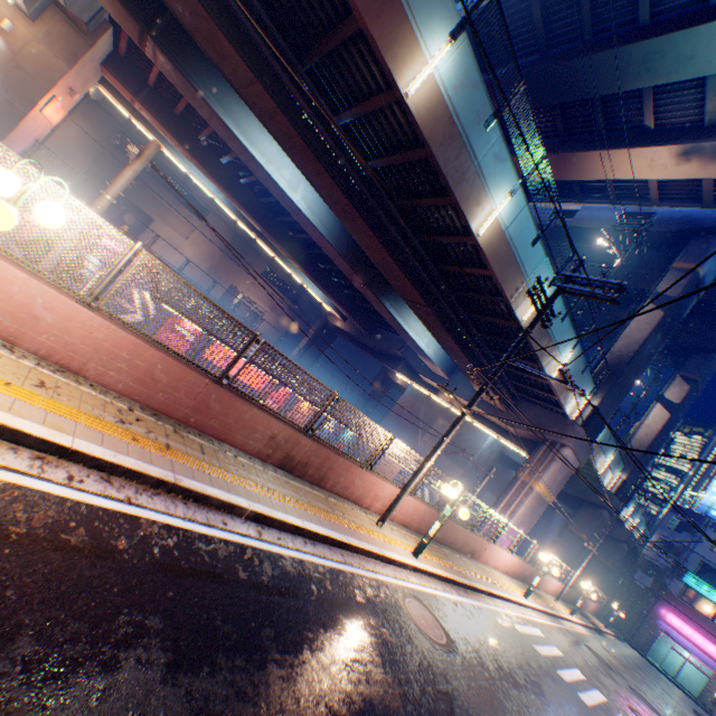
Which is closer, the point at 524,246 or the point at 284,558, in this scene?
the point at 284,558

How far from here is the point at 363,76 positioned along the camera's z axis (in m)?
10.1

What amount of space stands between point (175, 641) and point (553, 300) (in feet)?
37.8

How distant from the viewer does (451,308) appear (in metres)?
18.0

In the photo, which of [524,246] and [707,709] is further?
[707,709]

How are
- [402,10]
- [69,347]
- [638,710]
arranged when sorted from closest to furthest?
[69,347], [402,10], [638,710]

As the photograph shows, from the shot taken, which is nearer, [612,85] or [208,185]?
[612,85]

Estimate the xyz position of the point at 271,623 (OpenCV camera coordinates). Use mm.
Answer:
(-1052, 3224, 4344)

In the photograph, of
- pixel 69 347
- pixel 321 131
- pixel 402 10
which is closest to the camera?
pixel 69 347

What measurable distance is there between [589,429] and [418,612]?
63.1ft

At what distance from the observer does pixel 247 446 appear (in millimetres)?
7820

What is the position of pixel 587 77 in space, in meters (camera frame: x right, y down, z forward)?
(12.13, -14.79, 18.89)

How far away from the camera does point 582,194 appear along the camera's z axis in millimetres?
27203

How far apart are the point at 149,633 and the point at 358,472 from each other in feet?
23.2

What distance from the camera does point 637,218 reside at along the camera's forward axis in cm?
2727

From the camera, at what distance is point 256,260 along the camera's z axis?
49375 millimetres

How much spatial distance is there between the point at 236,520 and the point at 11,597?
3205 millimetres

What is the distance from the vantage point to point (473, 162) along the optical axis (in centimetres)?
1124

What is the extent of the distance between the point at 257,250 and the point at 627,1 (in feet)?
137

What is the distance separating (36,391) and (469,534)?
15151mm

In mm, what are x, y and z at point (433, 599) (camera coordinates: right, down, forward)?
(1877, 5993, 8898)

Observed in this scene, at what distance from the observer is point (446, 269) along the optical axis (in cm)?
1553

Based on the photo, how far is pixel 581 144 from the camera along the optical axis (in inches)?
902
